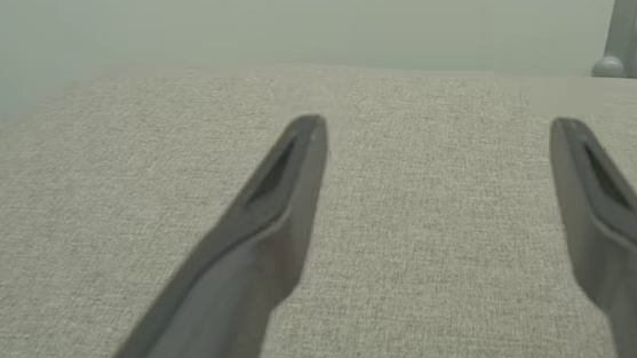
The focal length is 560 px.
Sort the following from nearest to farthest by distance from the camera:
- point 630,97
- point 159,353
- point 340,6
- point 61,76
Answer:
point 159,353 < point 630,97 < point 340,6 < point 61,76

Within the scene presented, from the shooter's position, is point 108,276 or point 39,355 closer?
point 39,355

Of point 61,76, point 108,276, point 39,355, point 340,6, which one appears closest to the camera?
point 39,355

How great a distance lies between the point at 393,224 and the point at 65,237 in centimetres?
16.4

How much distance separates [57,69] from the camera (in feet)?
2.879

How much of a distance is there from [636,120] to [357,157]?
0.183 meters

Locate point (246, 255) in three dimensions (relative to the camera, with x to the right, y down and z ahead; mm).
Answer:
(-9, 10, 79)

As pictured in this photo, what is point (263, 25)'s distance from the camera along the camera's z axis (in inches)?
29.63

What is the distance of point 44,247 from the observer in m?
0.303

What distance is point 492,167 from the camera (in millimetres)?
303

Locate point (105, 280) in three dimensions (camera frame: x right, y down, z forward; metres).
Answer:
(-0.094, 0.045, 0.280)

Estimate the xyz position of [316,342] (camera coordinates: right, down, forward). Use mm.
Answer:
(0, 64, 236)

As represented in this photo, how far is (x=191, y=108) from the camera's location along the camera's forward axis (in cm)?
39.7

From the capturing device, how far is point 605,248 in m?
0.077

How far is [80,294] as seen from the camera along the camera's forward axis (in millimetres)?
275

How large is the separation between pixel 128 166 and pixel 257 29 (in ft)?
1.488

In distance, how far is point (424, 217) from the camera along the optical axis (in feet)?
0.911

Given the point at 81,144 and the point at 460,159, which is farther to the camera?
the point at 81,144

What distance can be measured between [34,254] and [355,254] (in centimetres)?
15.6

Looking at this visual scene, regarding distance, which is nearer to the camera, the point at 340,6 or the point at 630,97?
the point at 630,97

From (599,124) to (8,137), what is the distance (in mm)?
390

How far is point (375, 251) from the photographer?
26.6cm
